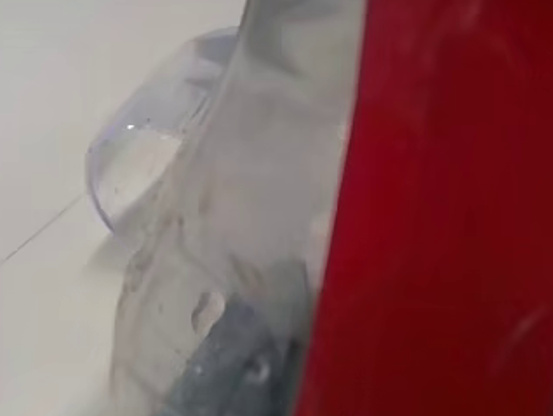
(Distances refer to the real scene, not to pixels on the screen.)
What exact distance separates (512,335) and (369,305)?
22 millimetres

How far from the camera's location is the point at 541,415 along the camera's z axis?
0.266ft

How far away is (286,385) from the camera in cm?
8.8

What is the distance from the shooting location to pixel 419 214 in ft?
0.38

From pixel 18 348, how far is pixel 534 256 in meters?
0.17

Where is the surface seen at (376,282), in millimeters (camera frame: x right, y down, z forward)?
(16, 12, 106)

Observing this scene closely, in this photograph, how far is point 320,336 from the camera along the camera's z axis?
97 mm

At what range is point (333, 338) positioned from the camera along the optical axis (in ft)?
0.31

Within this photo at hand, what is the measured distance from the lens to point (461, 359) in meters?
0.09

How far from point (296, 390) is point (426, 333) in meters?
0.02

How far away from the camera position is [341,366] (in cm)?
8.9

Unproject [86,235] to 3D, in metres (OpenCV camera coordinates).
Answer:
(-0.074, 0.011, 0.276)

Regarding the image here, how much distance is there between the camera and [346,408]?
80 millimetres

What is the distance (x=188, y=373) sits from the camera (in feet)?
0.33

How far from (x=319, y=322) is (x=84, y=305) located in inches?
6.33

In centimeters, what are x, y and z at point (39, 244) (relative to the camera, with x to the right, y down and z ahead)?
(-9.2, 1.4, 27.6)
